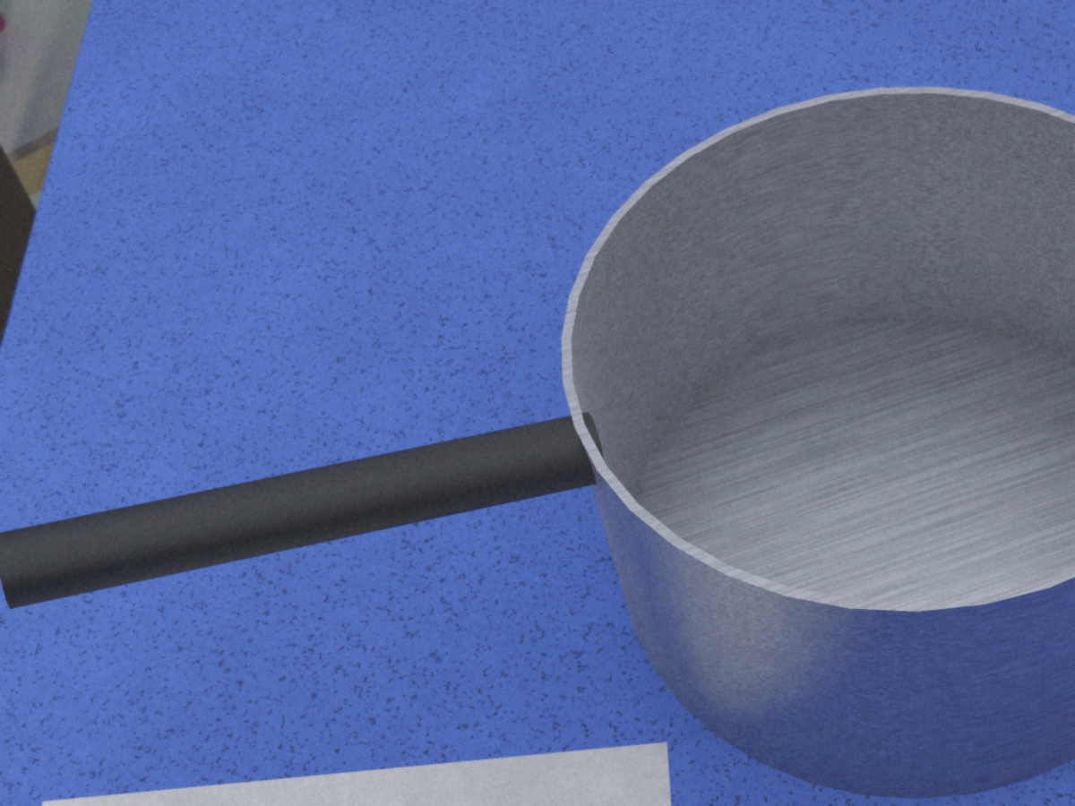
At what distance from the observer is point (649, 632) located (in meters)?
0.589

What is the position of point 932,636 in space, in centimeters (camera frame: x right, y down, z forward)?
(10.5, 6.2, 49.2)

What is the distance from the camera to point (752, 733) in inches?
22.54

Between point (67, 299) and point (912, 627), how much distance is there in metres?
0.422

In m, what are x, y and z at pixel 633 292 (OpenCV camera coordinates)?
(0.032, -0.037, 0.611)

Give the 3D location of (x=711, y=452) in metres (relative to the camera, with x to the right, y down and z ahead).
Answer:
(0.062, 0.018, 0.662)

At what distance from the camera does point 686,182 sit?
1.984 feet

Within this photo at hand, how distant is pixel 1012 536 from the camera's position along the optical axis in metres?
0.619

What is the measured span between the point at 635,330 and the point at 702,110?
18.9 cm

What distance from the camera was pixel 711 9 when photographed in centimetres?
81.7

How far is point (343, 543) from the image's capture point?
669 millimetres

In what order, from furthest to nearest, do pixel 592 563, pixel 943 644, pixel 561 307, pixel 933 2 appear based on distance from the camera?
1. pixel 933 2
2. pixel 561 307
3. pixel 592 563
4. pixel 943 644

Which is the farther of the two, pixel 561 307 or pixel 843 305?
pixel 561 307

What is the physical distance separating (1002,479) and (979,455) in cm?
1.3

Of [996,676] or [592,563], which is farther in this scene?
[592,563]

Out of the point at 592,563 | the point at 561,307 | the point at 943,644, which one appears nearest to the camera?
the point at 943,644

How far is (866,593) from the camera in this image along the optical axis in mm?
615

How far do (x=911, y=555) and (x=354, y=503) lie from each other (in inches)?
8.06

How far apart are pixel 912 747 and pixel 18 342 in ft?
1.345

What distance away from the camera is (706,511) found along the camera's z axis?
646 millimetres

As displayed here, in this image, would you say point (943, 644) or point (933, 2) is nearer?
point (943, 644)

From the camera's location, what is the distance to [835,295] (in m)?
0.674

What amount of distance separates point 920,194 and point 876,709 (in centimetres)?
19.4
